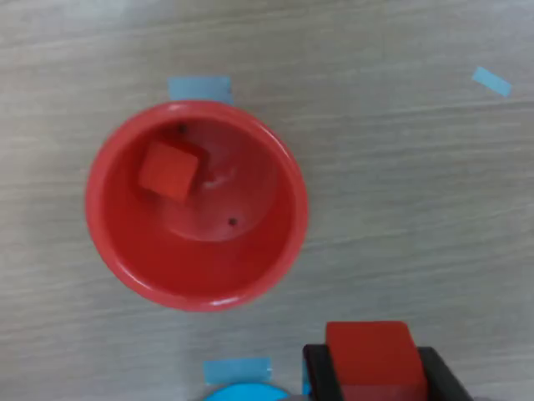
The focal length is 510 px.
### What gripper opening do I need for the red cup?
94 millimeters

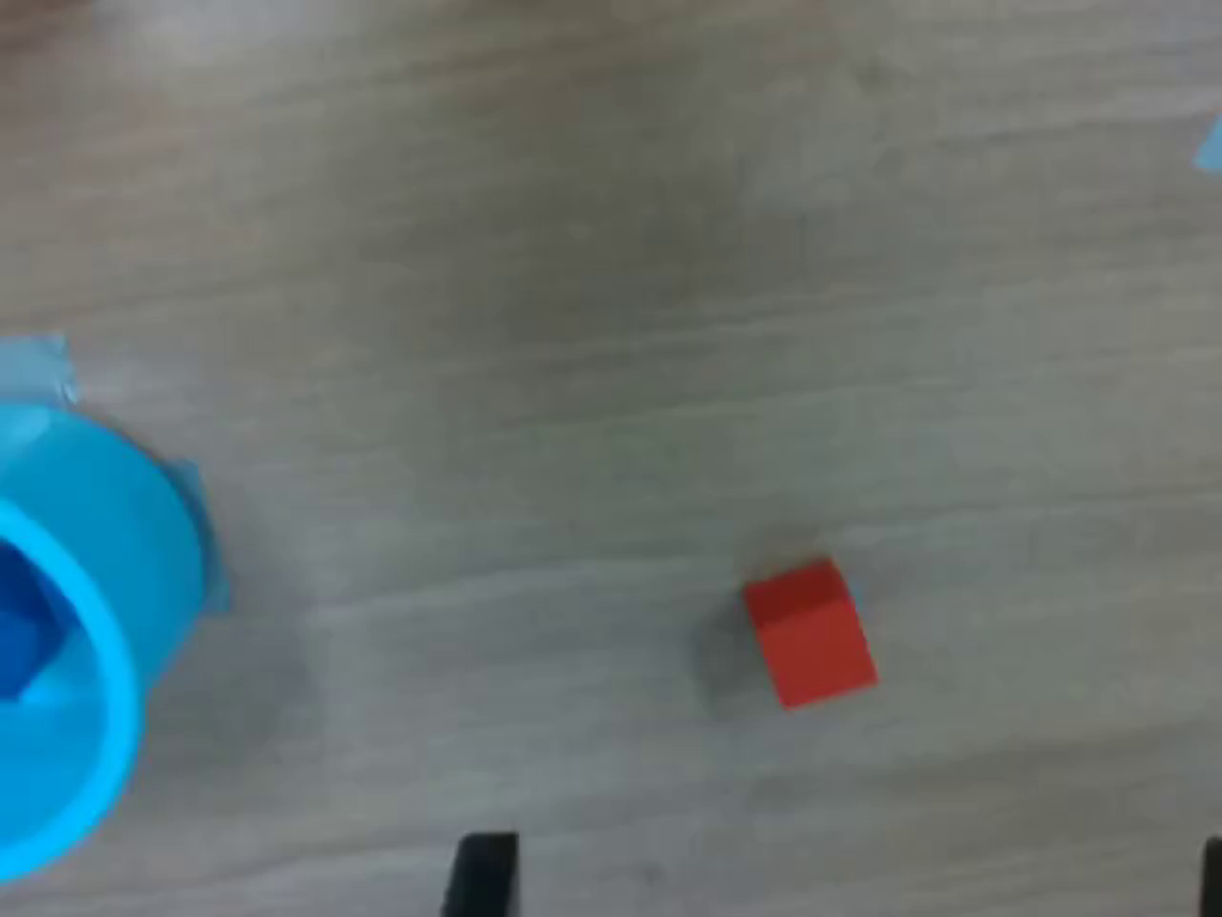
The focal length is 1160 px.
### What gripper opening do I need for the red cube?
25 millimeters

